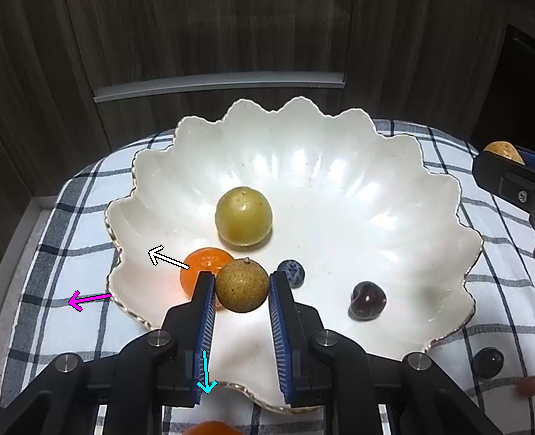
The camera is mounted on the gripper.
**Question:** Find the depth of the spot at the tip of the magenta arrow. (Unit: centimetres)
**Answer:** 21.9

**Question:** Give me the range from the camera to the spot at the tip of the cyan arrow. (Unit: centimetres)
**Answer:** 18.9

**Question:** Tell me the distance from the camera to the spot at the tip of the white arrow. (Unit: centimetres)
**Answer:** 22.1

